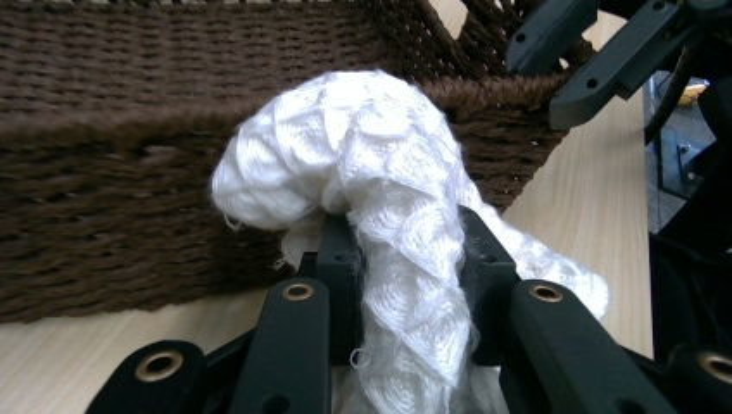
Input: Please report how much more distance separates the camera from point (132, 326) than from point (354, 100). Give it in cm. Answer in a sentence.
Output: Along the optical axis, point (132, 326) is offset behind point (354, 100) by 10.1 cm.
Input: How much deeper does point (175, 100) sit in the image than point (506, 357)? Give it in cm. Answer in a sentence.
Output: The difference in camera distance, point (175, 100) minus point (506, 357), is 18.2 cm.
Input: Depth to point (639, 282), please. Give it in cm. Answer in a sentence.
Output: The estimated depth of point (639, 282) from the camera is 23.2 cm.
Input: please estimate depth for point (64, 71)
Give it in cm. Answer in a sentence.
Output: Along the camera's viewing axis, point (64, 71) is 25.8 cm out.
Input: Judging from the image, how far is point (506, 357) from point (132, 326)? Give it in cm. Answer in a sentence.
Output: The direct distance between point (506, 357) and point (132, 326) works out to 18.1 cm.
